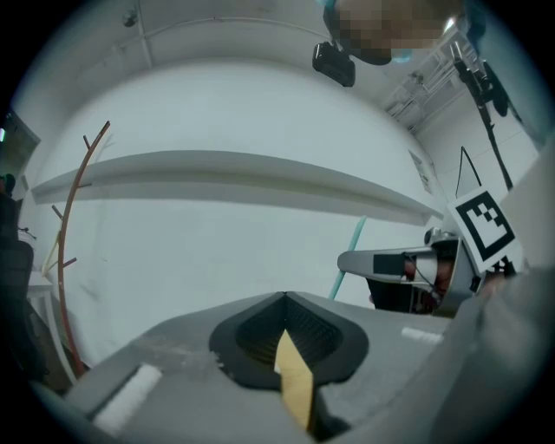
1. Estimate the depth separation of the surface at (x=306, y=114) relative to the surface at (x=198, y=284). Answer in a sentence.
The surface at (x=306, y=114) is more remote from the camera than the surface at (x=198, y=284) by 6.8 inches.
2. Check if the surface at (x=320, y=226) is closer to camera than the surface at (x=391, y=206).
Yes.
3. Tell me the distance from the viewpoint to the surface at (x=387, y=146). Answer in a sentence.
The image puts the surface at (x=387, y=146) at a depth of 31.9 inches.
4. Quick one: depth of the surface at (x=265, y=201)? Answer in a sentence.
The estimated depth of the surface at (x=265, y=201) from the camera is 24.1 inches.
